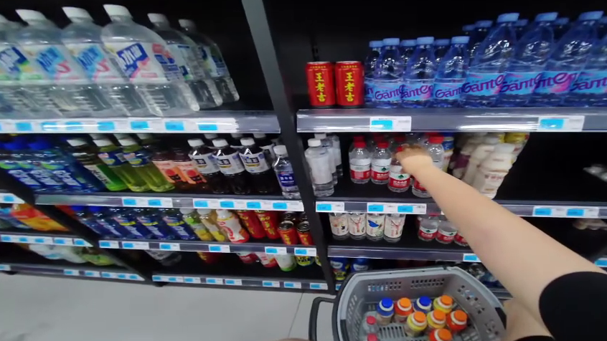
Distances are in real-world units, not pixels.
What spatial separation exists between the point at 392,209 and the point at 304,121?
14.37 inches

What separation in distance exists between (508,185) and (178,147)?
1.430 meters

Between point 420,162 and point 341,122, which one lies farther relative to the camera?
point 341,122

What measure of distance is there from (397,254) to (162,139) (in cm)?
95.3

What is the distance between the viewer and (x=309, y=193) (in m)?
0.595

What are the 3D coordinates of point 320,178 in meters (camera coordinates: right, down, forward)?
(0.045, 0.028, 0.595)

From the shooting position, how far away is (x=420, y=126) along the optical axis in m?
0.524

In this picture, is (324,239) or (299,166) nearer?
(299,166)

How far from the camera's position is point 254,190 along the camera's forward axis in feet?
2.305

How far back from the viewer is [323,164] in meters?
0.588

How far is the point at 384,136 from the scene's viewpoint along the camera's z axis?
0.696 m

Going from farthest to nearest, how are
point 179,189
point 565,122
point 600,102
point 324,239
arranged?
point 179,189 → point 324,239 → point 600,102 → point 565,122

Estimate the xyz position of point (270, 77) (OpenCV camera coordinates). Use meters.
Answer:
(-0.050, -0.208, 0.434)

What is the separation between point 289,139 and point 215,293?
123.0cm

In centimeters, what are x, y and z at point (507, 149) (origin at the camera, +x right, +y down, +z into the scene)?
(46.5, -7.0, 44.5)

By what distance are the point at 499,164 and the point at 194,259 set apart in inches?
61.08

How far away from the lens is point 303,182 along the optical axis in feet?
1.867

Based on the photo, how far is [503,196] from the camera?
104.3 centimetres

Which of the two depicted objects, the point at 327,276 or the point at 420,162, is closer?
the point at 420,162

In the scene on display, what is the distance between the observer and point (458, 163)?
632mm

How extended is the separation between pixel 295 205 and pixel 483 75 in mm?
585

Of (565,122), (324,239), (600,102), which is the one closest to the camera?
(565,122)

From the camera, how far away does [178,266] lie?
4.465 feet
